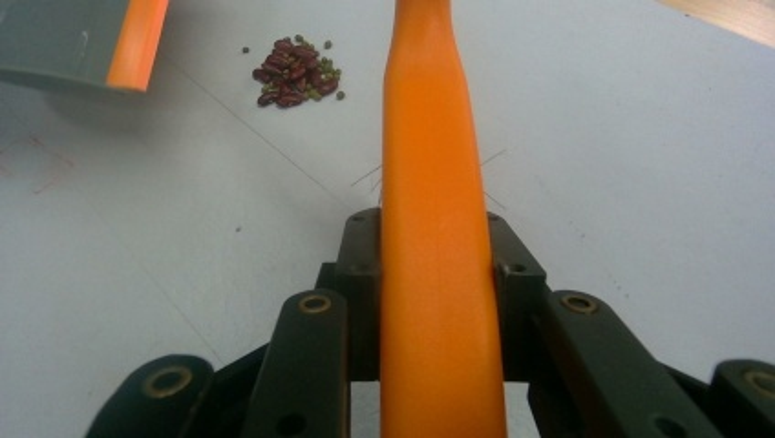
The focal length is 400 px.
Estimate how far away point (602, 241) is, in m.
0.203
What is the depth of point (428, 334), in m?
0.073
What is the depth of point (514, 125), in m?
0.241
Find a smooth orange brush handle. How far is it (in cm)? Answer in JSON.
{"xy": [443, 375], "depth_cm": 6.9}
